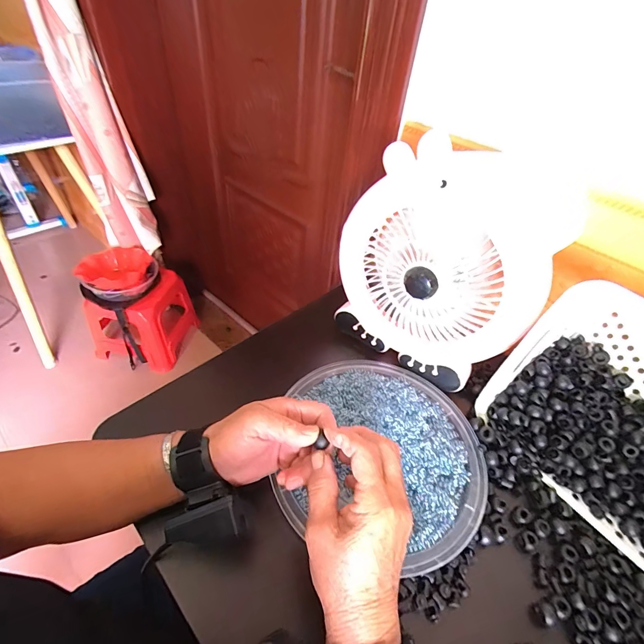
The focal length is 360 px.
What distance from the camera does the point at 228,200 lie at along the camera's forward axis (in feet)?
4.035

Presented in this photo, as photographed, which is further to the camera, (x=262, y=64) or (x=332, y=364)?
(x=262, y=64)

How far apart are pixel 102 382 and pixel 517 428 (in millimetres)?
1429

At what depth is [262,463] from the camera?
0.329 m

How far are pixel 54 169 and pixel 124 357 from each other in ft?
4.887

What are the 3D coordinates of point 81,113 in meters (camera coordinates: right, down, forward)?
(-0.703, -0.610, 1.039)

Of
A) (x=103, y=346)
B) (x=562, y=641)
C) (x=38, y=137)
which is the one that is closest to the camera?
(x=562, y=641)

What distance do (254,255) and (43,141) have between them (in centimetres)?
69.4

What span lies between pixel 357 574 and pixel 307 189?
34.68 inches

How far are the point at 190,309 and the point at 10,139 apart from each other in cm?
73.5

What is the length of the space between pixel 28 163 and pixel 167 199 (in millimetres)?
1528

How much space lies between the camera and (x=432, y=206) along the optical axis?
1.276 feet

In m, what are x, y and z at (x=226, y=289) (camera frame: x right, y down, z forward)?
(-0.431, -0.146, 1.607)

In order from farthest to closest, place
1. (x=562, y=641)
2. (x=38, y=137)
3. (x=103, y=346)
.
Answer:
(x=103, y=346)
(x=38, y=137)
(x=562, y=641)

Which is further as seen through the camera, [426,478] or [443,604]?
[426,478]

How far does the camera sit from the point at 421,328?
463mm

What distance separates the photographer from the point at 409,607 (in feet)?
1.012

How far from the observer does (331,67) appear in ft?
2.271

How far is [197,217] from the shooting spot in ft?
4.761

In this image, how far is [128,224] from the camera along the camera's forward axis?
1251mm

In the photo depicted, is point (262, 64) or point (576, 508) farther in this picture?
point (262, 64)

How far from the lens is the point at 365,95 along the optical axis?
0.504m

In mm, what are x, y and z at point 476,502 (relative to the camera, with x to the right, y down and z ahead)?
(159, 186, 367)
